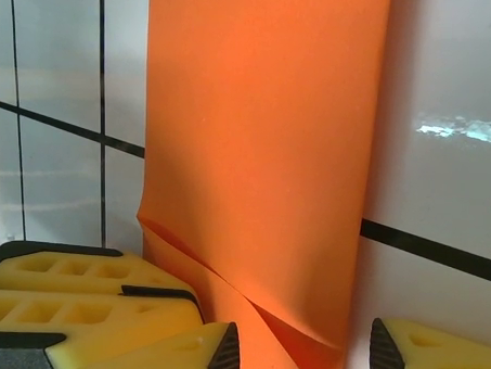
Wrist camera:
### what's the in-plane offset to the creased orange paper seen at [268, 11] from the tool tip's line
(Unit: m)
0.009 left, 0.064 up

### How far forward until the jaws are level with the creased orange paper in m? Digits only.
0.041

